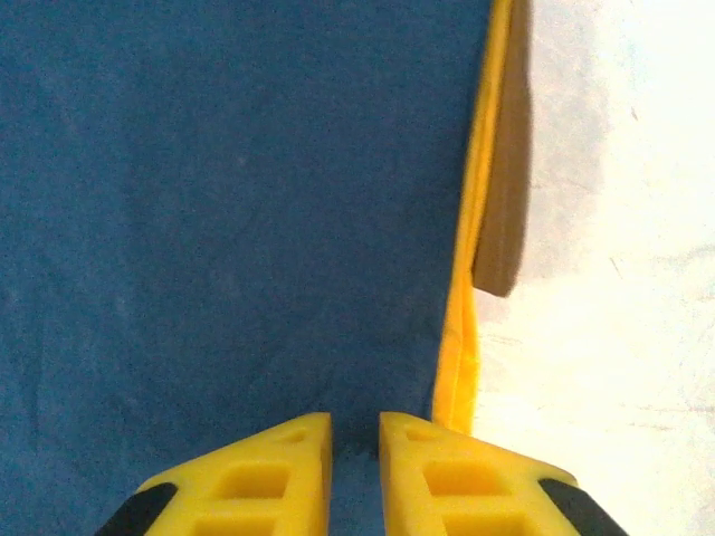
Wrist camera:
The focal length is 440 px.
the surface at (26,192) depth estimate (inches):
4
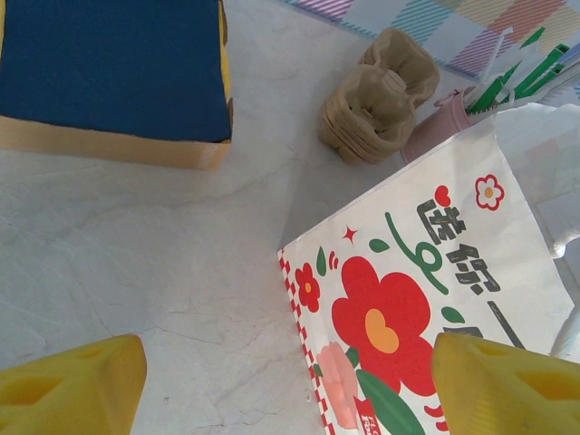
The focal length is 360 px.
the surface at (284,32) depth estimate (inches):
21
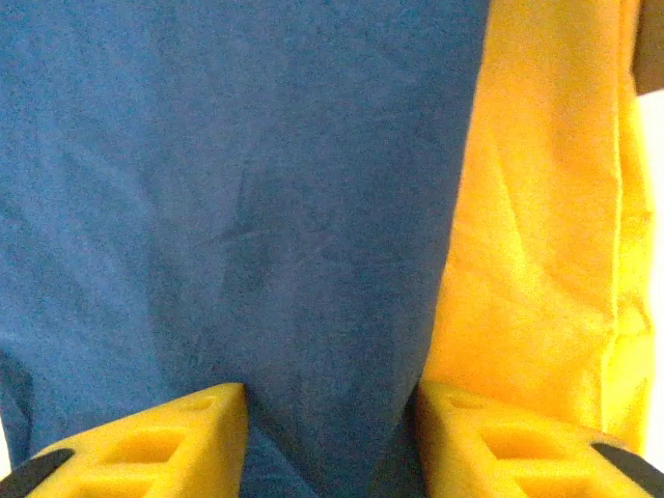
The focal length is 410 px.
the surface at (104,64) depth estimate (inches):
3
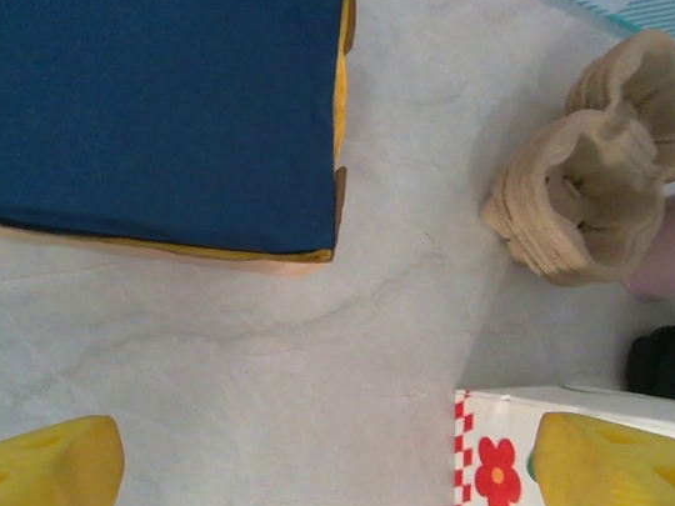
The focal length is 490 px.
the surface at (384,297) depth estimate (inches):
14
